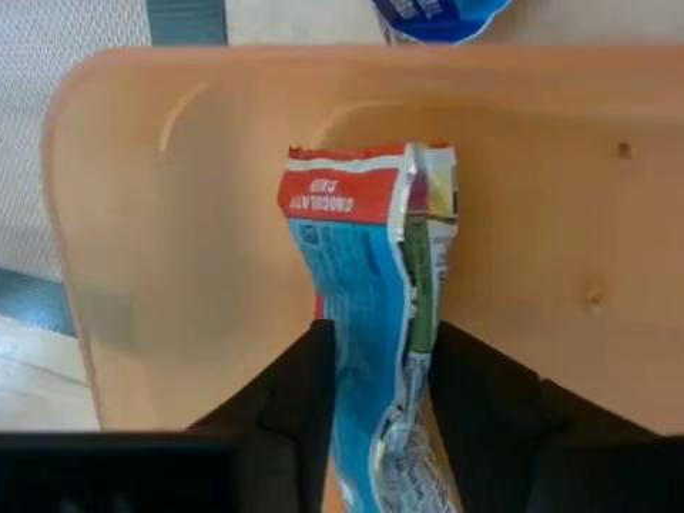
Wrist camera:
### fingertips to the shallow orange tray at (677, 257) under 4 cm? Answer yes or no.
No.

